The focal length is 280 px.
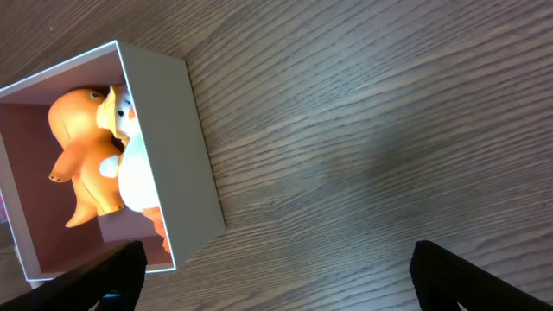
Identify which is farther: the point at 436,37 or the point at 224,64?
the point at 224,64

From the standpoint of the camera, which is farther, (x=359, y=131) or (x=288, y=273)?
(x=288, y=273)

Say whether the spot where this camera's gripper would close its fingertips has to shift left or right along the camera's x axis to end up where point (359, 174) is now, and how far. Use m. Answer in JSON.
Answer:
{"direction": "right", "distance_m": 0.081}

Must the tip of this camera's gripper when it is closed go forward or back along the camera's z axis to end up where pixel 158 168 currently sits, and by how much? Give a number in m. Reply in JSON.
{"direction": "forward", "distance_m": 0.138}

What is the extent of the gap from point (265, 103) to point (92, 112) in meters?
0.179

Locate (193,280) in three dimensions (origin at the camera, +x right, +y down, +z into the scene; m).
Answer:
(-0.098, 0.153, 0.338)

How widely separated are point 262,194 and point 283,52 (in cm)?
14.5

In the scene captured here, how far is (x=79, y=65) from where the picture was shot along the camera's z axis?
23.9 cm

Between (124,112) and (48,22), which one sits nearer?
(124,112)

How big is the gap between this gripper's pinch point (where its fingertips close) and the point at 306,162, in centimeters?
18.8

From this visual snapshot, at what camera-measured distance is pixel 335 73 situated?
259 millimetres

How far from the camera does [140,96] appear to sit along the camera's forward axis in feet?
0.746

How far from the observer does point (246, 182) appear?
0.300 meters

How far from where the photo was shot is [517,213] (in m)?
0.231

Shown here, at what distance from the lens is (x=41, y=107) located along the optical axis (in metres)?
0.323

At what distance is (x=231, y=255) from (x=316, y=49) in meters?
0.237

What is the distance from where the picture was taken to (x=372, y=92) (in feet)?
0.825

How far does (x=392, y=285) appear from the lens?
26.8 centimetres

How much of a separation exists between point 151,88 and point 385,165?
21.9 cm

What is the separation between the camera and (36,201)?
301 mm

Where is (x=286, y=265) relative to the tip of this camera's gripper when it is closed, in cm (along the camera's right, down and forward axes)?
(1.3, 8.4, 20.4)

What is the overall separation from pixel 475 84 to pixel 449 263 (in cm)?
21.2

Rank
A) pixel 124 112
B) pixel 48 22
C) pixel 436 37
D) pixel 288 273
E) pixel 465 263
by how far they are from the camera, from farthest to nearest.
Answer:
1. pixel 48 22
2. pixel 288 273
3. pixel 124 112
4. pixel 436 37
5. pixel 465 263

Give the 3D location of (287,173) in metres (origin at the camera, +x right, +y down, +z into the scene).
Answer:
(0.013, 0.019, 0.285)

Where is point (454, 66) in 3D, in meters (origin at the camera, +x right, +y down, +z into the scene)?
(0.150, -0.072, 0.230)

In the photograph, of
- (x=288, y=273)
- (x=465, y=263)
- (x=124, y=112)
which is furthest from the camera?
(x=288, y=273)

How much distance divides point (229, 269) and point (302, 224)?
10.7cm
